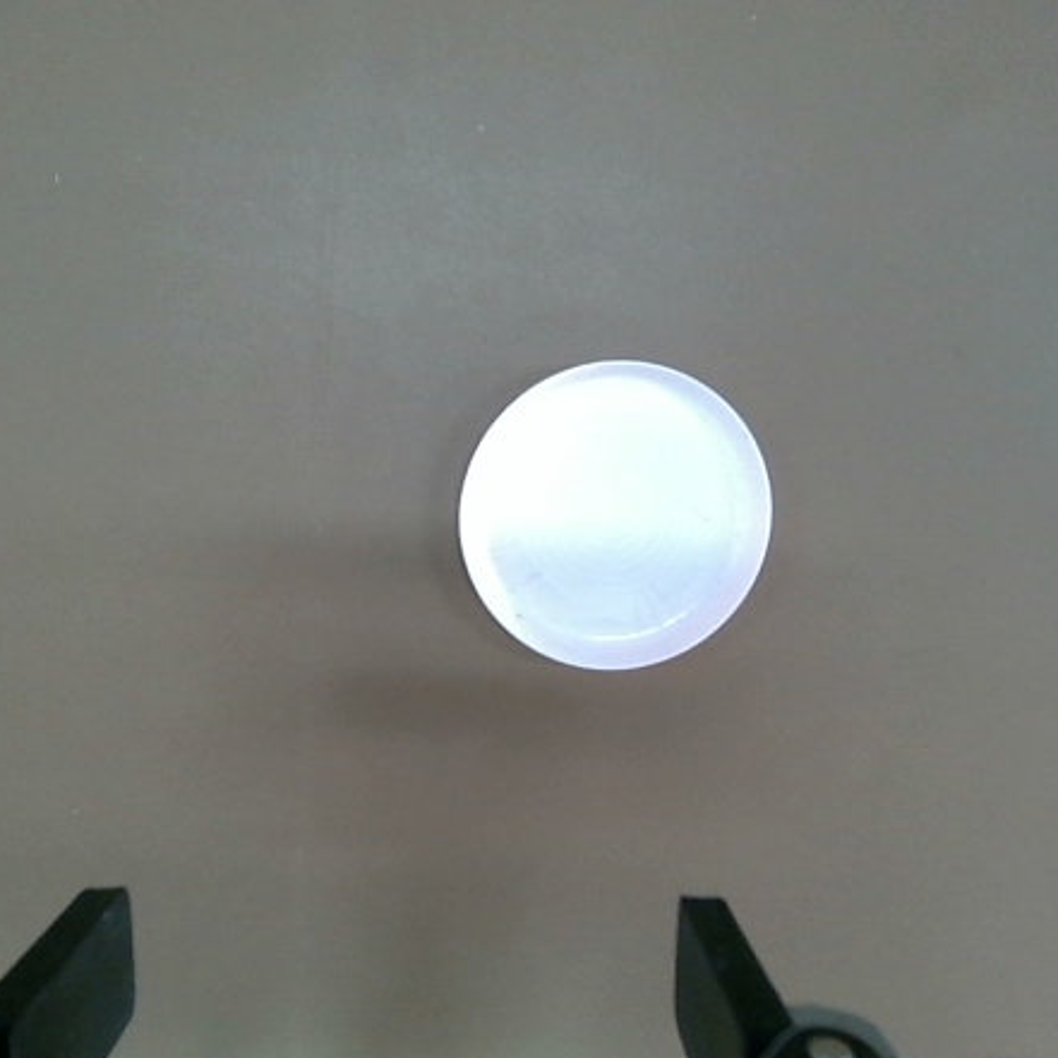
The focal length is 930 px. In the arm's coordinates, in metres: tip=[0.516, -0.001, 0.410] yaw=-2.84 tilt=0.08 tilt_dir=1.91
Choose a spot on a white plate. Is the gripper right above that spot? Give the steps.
White plate: pixel (615, 514)
Where the gripper would land: (447, 545)
Offset right in the image ≈ 0.102 m
Offset up in the image ≈ 0.019 m
Image right, in the arm's axes = (cos(yaw), sin(yaw)) = (cos(-2.84), sin(-2.84)) = (-0.955, -0.297)
Image up, in the arm's axes = (-sin(yaw), cos(yaw)) = (0.297, -0.955)
Move = offset right × image right + offset up × image up = 0.102 × (-0.955, -0.297) + 0.019 × (0.297, -0.955) = (-0.092, -0.048) m
New position = tip + move = (0.516, -0.001) + (-0.092, -0.048) = (0.424, -0.049) m
Length of the move = √((-0.092)² + (-0.048)²) = 0.104 m
Lined up (within 0.02 m)? 0.104 ≥ 0.02, so no
